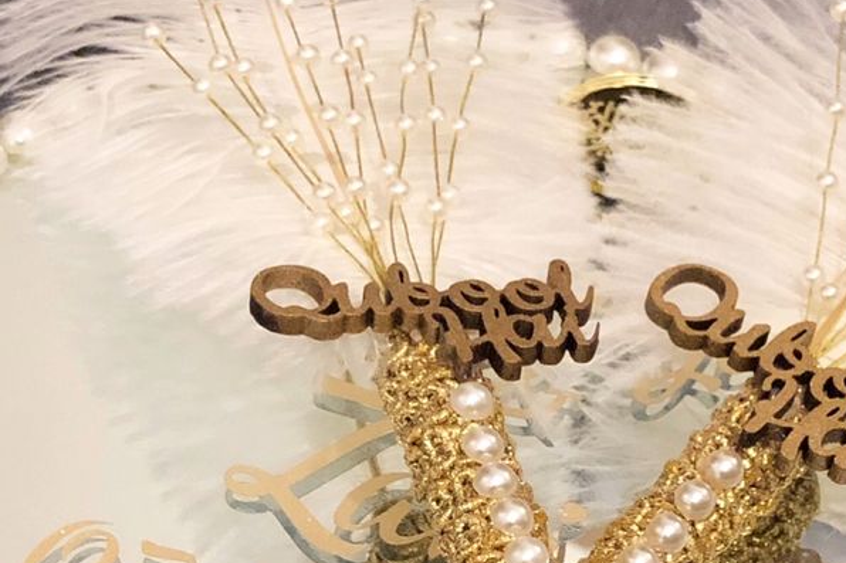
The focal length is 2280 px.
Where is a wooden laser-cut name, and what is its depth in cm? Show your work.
Pixel: (440, 314)
Opposite edges: (250, 297), (596, 328)
Size in the image = √((596 - 250)² + (328 - 297)²) = 347 px
Real size ≈ 5.7 cm
Depth = focal length × real size / size in the image = 2280 × 5.7 / 347 = 37.5 cm
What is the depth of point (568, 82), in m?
0.464
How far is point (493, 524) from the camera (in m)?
0.353
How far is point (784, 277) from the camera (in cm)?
41.2
